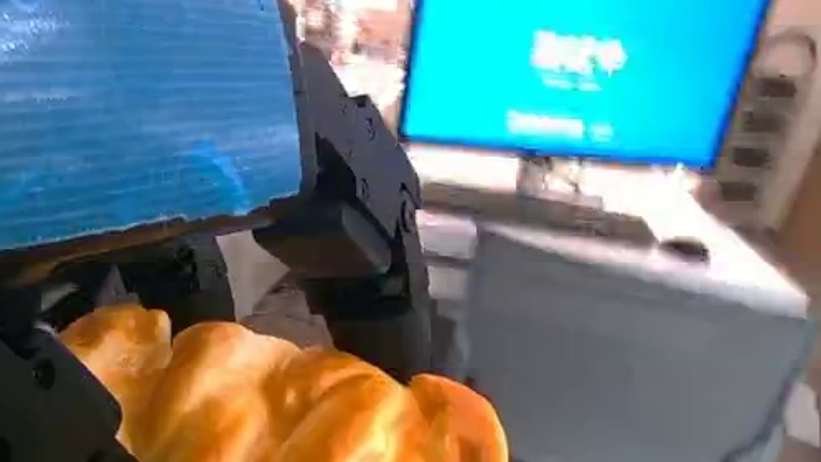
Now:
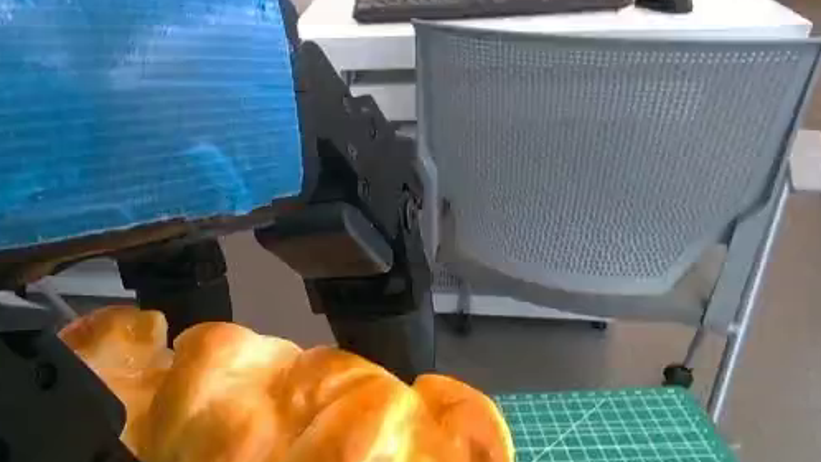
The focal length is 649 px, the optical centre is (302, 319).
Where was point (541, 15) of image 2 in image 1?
[580, 239]
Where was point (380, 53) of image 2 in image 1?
[442, 243]
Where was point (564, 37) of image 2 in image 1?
[603, 267]
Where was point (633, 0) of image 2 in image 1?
[659, 244]
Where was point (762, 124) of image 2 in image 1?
[763, 375]
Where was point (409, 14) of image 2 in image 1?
[471, 213]
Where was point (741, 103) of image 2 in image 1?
[746, 353]
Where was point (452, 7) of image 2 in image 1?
[505, 216]
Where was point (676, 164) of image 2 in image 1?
[685, 392]
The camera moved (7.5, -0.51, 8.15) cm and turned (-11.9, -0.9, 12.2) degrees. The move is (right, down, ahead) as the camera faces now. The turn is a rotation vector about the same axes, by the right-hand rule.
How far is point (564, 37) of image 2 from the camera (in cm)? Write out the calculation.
Match in image 1: (603, 267)
Lens distortion: small
Without the rotation = (603, 267) rotated by (11.9, 0.9, -12.2) degrees = (597, 58)
Shift in x = 597 - 564 = 33 px
Pixels from centre = 597 - 302 = 295 px
Depth = (focal length * move right - pixels from centre * move ahead) / shift = (649 * 7.5 - 295 * 8.15) / 33 = (4867.5 - 2404.25) / 33 = 2463.25 / 33 = 74.6 cm
